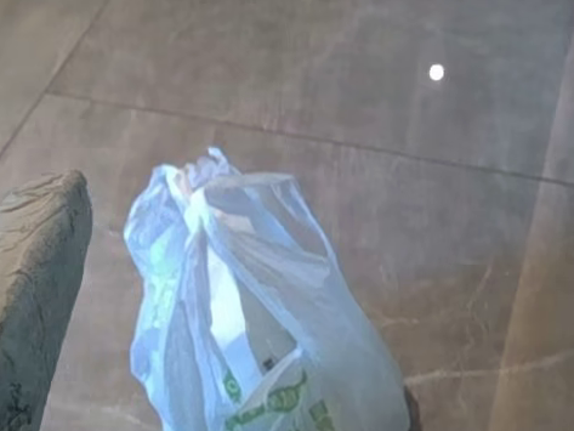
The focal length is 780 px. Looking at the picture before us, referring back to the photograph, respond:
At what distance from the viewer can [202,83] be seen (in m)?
1.176

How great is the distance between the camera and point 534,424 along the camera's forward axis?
2.626 ft

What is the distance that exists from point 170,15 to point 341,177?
45.1 cm

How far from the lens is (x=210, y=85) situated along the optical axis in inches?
46.05

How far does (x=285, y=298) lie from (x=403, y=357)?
33.6cm

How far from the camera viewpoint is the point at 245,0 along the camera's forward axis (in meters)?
1.277

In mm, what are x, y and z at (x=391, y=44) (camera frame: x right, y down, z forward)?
(155, -254, 1171)

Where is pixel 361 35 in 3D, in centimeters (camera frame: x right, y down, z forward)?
(11.1, -27.1, 119.0)

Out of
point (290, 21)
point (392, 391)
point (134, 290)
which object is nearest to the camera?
point (392, 391)

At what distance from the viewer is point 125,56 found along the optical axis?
123.2cm

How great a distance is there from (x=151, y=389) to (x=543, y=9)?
0.830 metres

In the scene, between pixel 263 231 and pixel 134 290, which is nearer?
pixel 263 231

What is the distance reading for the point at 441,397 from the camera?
832mm

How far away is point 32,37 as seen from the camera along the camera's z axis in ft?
4.234

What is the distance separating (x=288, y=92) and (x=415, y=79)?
0.604 feet

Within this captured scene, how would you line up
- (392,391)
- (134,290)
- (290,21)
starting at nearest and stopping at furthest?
1. (392,391)
2. (134,290)
3. (290,21)

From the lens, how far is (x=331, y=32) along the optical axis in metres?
1.207

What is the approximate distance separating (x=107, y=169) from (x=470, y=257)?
508 mm

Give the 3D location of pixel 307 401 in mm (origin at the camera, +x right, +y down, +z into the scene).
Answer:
(16, 148, 617)

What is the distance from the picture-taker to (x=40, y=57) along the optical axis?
1.258 m

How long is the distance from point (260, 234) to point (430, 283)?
0.395 m

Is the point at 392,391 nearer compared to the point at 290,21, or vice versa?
the point at 392,391
